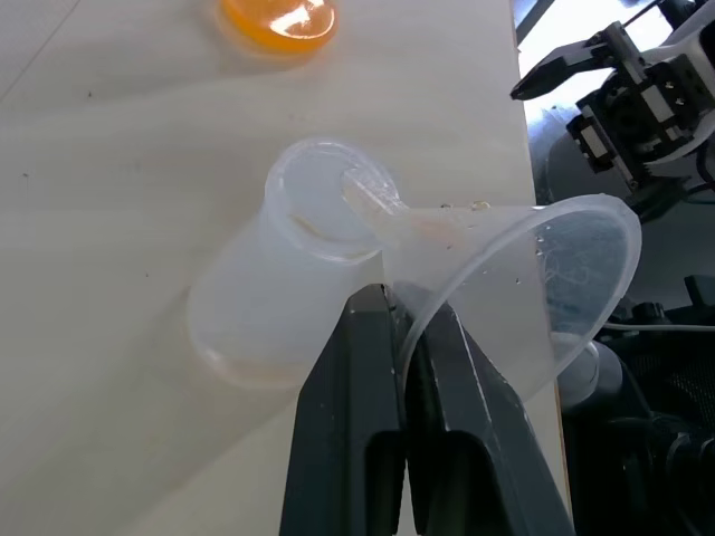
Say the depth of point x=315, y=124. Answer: 0.344 metres
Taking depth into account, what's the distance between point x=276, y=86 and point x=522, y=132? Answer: 0.238 metres
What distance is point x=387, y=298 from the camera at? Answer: 0.083 metres
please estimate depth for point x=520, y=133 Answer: 0.426 metres
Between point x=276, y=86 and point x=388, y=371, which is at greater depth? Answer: point x=276, y=86
